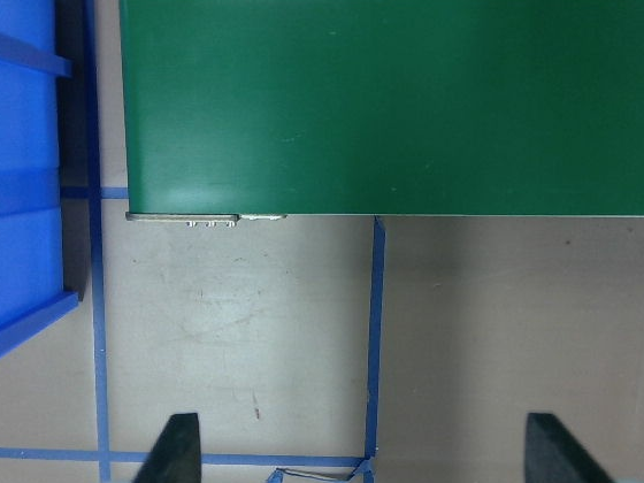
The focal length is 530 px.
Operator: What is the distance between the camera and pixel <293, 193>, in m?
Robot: Around 0.378 m
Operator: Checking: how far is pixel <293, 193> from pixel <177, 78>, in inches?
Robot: Around 4.4 in
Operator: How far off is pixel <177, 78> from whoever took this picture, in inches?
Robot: Around 14.4 in
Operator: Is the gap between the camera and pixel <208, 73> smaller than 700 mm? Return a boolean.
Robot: True
